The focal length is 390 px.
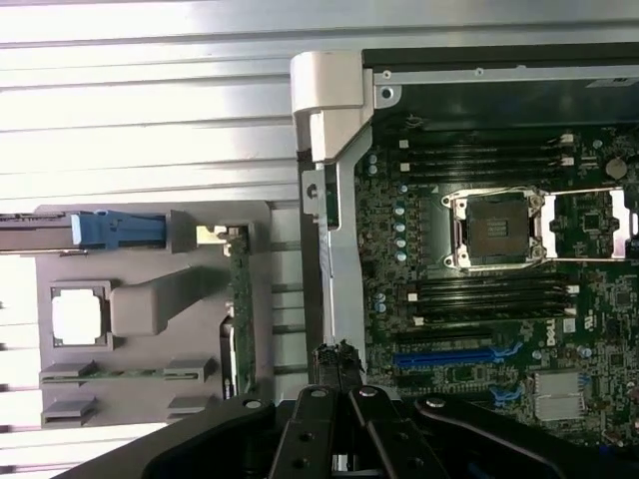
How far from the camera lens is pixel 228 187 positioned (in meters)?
0.37

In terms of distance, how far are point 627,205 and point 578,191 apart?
7.8 cm

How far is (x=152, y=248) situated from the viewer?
325 mm

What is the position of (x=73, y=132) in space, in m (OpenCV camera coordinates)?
(-0.231, -0.106, 0.367)

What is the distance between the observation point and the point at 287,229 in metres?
0.37

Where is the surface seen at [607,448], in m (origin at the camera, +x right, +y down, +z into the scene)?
(0.276, 0.195, 0.372)

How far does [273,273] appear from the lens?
37.5 centimetres

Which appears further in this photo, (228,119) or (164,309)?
(228,119)

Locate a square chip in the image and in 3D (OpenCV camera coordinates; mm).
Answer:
(78, 316), at (-215, 65, 349)

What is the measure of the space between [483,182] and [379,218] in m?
0.10

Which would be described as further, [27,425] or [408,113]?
[27,425]

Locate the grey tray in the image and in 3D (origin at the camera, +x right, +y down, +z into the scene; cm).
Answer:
[131, 400], at (-17.7, 14.8, 36.9)

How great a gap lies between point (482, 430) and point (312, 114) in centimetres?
17.2

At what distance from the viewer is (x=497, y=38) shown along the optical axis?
1.217 feet

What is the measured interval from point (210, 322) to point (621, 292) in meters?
0.39

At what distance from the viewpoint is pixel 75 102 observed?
366 mm

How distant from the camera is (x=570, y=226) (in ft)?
1.19

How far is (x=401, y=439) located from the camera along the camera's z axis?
3.29 inches

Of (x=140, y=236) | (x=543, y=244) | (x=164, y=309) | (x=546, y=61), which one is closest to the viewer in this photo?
(x=546, y=61)
